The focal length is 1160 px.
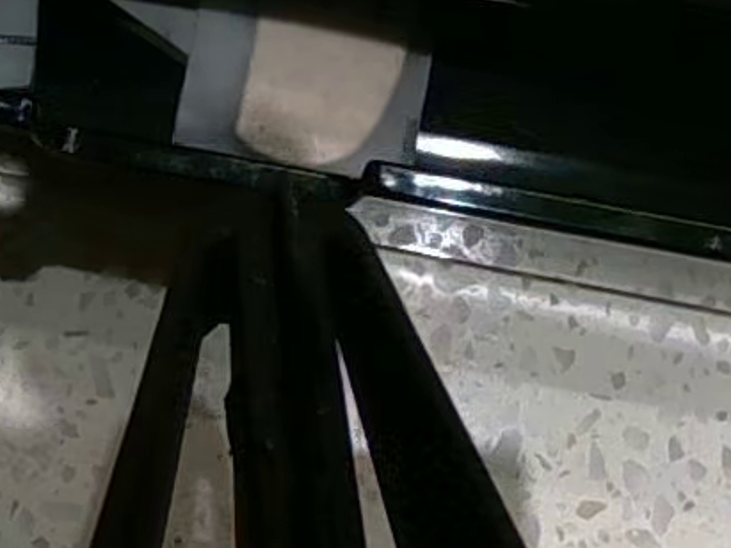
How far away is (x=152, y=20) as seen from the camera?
17.6cm

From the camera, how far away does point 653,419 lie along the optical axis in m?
0.203

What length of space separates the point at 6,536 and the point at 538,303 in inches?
3.86

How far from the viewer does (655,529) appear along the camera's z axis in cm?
20.0

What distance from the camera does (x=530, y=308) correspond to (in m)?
0.202

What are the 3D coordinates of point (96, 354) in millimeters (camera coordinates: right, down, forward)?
(-46, 14, 195)

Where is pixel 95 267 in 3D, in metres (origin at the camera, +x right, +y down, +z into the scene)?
(-0.047, -0.001, 0.196)

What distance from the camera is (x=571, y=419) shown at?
0.201 meters

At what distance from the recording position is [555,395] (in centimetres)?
20.1

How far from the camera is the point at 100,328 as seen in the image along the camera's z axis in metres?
0.195

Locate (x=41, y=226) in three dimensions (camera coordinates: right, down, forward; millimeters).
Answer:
(-57, -8, 196)

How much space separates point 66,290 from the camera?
0.642 feet

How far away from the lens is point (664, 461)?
202 mm
